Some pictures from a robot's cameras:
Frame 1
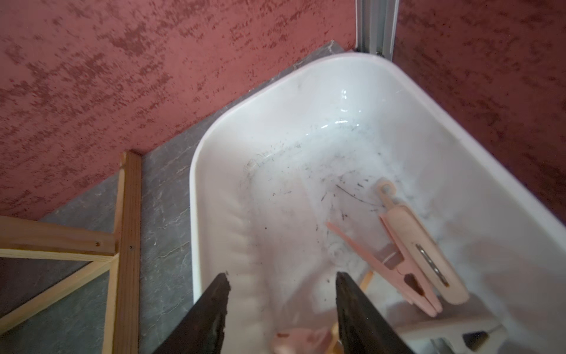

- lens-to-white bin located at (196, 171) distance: 16 cm
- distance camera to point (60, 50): 19 cm
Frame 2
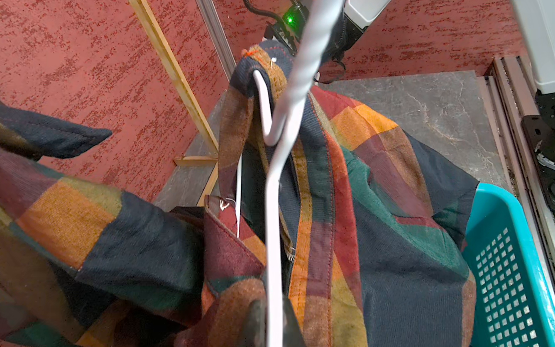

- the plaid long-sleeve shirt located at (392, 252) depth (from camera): 22 cm
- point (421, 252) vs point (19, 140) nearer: point (19, 140)
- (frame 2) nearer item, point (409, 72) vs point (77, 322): point (77, 322)
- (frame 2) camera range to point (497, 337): 33 cm
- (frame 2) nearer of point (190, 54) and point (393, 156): point (393, 156)
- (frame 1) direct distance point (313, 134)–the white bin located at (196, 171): 12 cm
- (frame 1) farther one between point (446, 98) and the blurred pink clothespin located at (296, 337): point (446, 98)
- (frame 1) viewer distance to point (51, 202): 32 cm
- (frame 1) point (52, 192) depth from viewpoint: 31 cm
